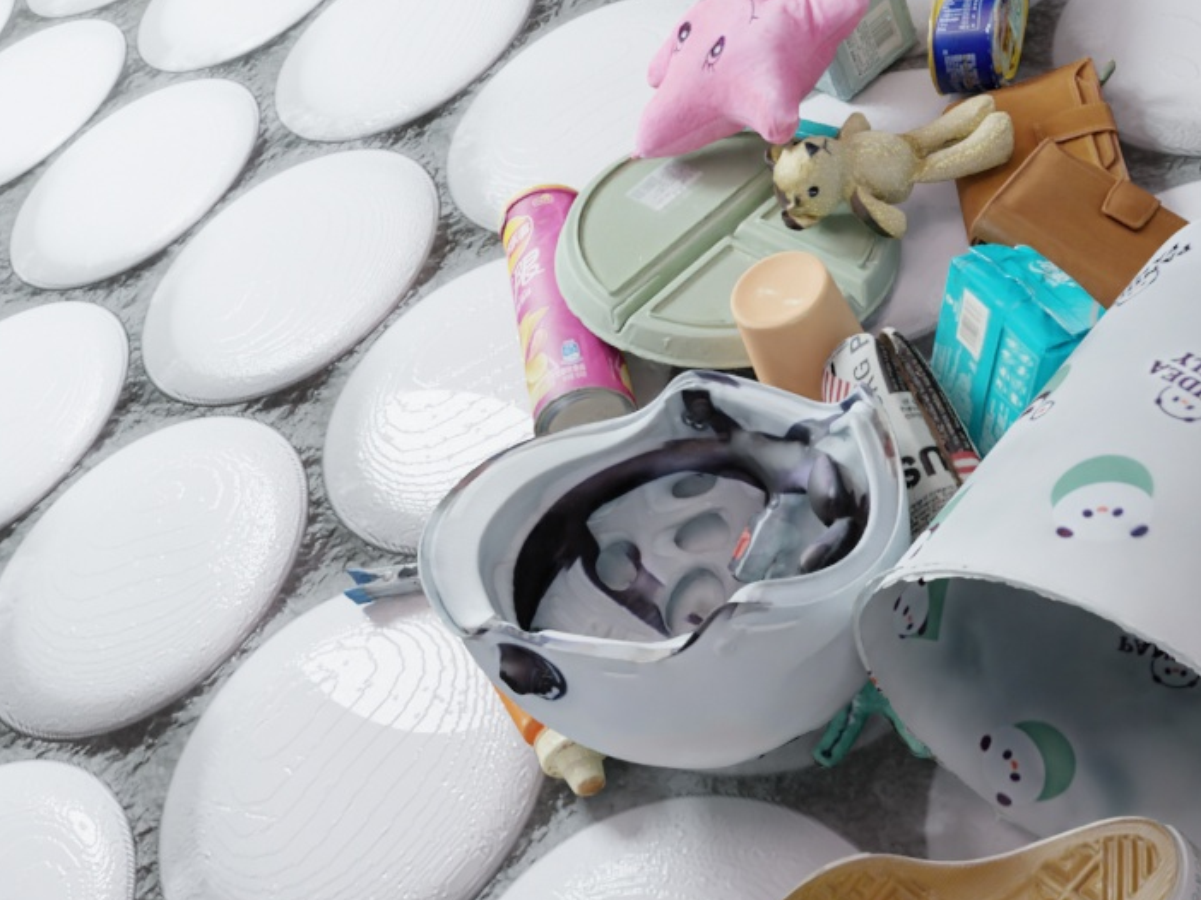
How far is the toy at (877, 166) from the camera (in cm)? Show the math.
Opposite edges: (772, 180), (1014, 145)
Real size parallel to the image plane ≈ 15.6 cm
Apparent size = √((1014 − 772)² + (180 − 145)²) = 245 px
Focal length ≈ 1570 px
Depth = focal length × real size / apparent size = 1570 × 15.6 / 245 = 100.0 cm
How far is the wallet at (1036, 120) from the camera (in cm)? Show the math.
Opposite edges: (1114, 61), (968, 239)
Real size parallel to the image plane ≈ 14.9 cm
Apparent size = √((1114 − 968)² + (239 − 61)²) = 230 px
Depth = focal length × real size / apparent size = 1570 × 14.9 / 230 = 101.7 cm
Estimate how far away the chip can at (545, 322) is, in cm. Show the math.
Opposite edges: (531, 189), (588, 423)
Real size parallel to the image plane ≈ 16.3 cm
Apparent size = √((588 − 531)² + (423 − 189)²) = 241 px
Depth = focal length × real size / apparent size = 1570 × 16.3 / 241 = 106.2 cm
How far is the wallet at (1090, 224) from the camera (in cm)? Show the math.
Opposite edges: (998, 171), (1155, 252)
Real size parallel to the image plane ≈ 10.2 cm
Apparent size = √((1155 − 998)² + (252 − 171)²) = 177 px
Depth = focal length × real size / apparent size = 1570 × 10.2 / 177 = 90.5 cm
